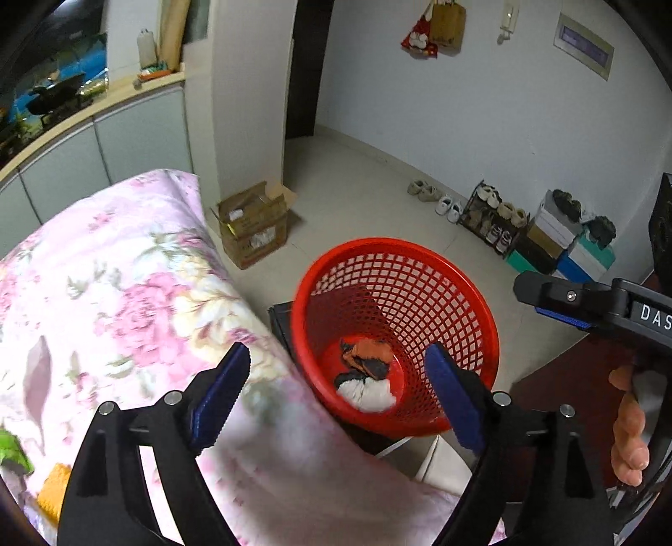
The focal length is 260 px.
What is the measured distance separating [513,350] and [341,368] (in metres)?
1.065

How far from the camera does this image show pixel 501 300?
115.8cm

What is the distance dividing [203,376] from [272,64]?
98.0 centimetres

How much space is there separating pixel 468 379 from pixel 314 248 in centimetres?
112.3

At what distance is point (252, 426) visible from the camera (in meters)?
0.131

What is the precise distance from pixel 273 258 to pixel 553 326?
1.594m

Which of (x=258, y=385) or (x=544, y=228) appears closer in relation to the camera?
(x=258, y=385)

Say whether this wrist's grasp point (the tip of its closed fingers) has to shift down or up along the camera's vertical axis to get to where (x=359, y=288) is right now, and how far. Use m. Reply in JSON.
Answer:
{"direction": "up", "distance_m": 0.023}

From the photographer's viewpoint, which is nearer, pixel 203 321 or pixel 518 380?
pixel 203 321

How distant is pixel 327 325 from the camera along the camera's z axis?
1.097ft

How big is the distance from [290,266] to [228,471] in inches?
39.54

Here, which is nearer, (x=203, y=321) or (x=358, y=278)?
(x=203, y=321)

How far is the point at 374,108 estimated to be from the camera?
1.655 m

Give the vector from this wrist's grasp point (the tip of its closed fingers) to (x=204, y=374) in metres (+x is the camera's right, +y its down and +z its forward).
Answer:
(-0.048, 0.001, -0.047)

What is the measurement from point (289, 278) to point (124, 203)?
822 millimetres

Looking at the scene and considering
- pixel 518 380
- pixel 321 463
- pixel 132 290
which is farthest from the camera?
pixel 518 380

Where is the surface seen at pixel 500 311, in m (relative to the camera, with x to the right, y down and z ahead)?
(0.841, 0.164, 1.114)

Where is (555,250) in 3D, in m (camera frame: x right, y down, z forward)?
(1.303, -0.172, 1.115)

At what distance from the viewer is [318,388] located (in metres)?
0.171

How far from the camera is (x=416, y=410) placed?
0.866 feet

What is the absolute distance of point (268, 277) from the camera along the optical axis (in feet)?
3.413

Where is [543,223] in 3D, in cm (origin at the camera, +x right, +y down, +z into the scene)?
(120.9, -32.2, 111.5)

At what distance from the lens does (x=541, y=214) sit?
1102 millimetres

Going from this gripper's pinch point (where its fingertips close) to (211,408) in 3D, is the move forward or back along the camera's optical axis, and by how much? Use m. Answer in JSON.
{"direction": "back", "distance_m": 0.060}

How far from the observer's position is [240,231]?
0.906m

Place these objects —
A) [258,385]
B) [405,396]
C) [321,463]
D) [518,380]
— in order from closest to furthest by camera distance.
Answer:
1. [321,463]
2. [258,385]
3. [405,396]
4. [518,380]

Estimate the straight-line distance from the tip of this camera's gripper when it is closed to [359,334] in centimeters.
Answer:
27.0
